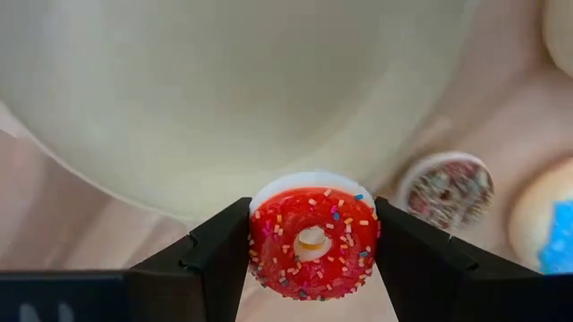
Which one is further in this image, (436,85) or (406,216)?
(436,85)

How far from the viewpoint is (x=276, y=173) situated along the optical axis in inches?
6.06

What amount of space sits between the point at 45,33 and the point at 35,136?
0.051 meters

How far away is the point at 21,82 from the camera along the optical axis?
0.438 feet

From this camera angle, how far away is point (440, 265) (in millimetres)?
65

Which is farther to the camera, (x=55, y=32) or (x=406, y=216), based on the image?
(x=55, y=32)

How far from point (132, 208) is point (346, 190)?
0.155 m

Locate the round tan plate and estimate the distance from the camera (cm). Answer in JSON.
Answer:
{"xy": [225, 89], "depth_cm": 14.4}

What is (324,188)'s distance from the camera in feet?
0.295

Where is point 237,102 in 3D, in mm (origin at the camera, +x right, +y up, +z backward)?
(-26, 31, -146)

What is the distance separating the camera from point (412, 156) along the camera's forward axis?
168 mm

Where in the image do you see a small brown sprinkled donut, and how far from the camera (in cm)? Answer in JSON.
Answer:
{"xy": [448, 190], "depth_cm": 15.4}

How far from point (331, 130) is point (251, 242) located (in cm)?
7.5

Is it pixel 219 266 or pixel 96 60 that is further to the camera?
pixel 96 60

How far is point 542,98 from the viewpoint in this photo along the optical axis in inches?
5.80

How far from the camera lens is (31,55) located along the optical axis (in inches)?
5.12

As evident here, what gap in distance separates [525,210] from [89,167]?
24.2 centimetres

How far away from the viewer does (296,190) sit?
0.295 ft

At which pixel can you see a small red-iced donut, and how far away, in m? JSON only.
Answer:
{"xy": [312, 241], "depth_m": 0.098}

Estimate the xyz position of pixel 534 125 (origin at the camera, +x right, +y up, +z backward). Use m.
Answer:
(0.133, 0.020, -0.155)
